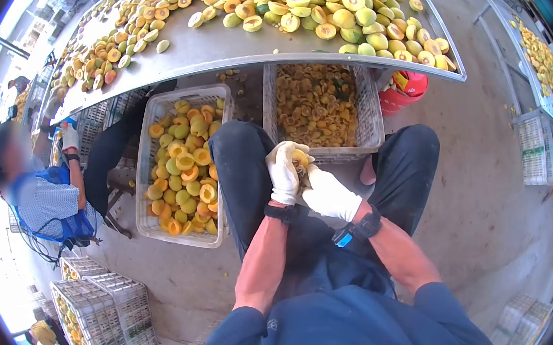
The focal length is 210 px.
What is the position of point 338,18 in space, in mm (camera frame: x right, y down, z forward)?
(157, -397, 407)

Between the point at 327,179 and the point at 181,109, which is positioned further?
the point at 181,109

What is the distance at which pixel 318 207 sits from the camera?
1.211 feet

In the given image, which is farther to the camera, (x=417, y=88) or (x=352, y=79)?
(x=352, y=79)

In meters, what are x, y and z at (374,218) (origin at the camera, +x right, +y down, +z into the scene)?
(0.167, 0.080, 0.322)

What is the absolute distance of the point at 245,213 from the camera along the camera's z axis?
0.40 meters

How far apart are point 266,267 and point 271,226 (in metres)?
0.08

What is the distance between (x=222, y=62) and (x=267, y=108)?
20.4 centimetres

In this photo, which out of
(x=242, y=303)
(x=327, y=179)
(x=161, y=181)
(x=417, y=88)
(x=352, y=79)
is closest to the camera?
(x=242, y=303)

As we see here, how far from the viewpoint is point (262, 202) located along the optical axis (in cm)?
40.3

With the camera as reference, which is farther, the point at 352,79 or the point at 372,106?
the point at 352,79

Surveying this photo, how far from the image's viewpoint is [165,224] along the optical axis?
0.65 meters

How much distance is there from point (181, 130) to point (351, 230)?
2.005 ft

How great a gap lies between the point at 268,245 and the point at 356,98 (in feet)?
2.12

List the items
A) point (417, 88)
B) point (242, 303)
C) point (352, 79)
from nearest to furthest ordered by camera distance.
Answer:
point (242, 303)
point (417, 88)
point (352, 79)

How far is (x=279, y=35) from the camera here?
488 millimetres

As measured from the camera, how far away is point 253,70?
88.6 cm

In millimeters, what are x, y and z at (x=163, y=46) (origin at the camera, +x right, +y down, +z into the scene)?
(-383, -423, 523)

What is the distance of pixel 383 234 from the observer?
0.31 metres

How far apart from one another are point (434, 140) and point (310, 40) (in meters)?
0.41

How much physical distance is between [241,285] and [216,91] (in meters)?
0.57

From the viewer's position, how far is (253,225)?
15.77 inches

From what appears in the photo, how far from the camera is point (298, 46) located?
1.570 ft
